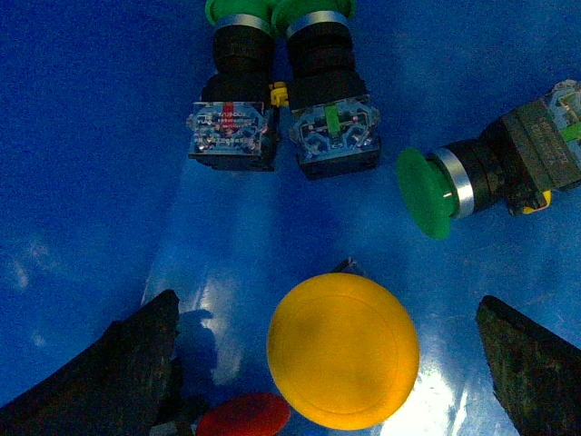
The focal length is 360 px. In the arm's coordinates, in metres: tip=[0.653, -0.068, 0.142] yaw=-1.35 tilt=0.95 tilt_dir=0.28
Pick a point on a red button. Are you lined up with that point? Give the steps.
Red button: at (244, 416)
Going straight down, the gripper lands at: (321, 297)
Gap right in the image ≈ -0.029 m
Gap up in the image ≈ -0.034 m
Image right, in the arm's axes = (cos(yaw), sin(yaw)) = (cos(-1.35), sin(-1.35)) = (0.219, -0.976)
Image up, in the arm's axes = (-sin(yaw), cos(yaw)) = (0.976, 0.219)
Move = gap right · image right + gap up · image up = -0.029 · (0.219, -0.976) + (-0.034) · (0.976, 0.219) = (-0.040, 0.021) m
New position = tip + move = (0.653, -0.068) + (-0.040, 0.021) = (0.613, -0.047) m
Distance to move = √((-0.040)² + 0.021²) = 0.045 m
Lined up (within 0.02 m)? 0.045 ≥ 0.02, so no
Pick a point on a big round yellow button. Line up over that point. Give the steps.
Big round yellow button: at (343, 353)
Going straight down, the gripper lands at: (321, 297)
Gap right in the image ≈ 0.005 m
Gap up in the image ≈ -0.015 m
Image right, in the arm's axes = (cos(yaw), sin(yaw)) = (cos(-1.35), sin(-1.35)) = (0.219, -0.976)
Image up, in the arm's axes = (-sin(yaw), cos(yaw)) = (0.976, 0.219)
Move = gap right · image right + gap up · image up = 0.005 · (0.219, -0.976) + (-0.015) · (0.976, 0.219) = (-0.014, -0.008) m
New position = tip + move = (0.653, -0.068) + (-0.014, -0.008) = (0.639, -0.076) m
Distance to move = √((-0.014)² + (-0.008)²) = 0.016 m
Lined up before the move (within 0.02 m)? 0.016 < 0.02, so yes
